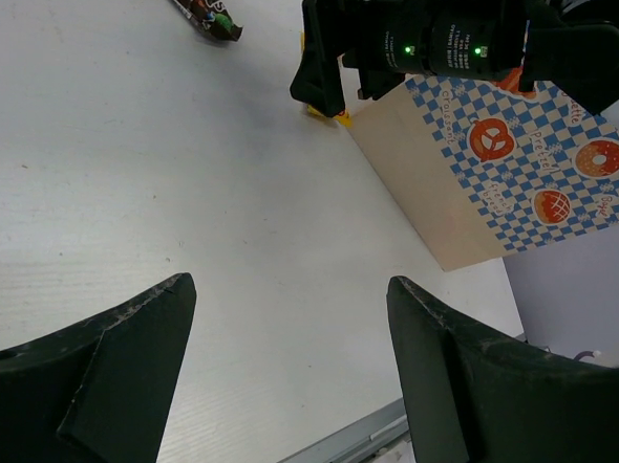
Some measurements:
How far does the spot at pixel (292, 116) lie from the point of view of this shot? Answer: The depth of the spot at pixel (292, 116) is 49.9 cm.
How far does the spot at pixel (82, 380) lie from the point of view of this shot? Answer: From the lens, the spot at pixel (82, 380) is about 7.6 cm away.
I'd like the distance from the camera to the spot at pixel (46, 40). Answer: The z-distance from the camera to the spot at pixel (46, 40) is 32.5 cm.
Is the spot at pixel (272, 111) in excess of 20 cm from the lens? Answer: Yes.
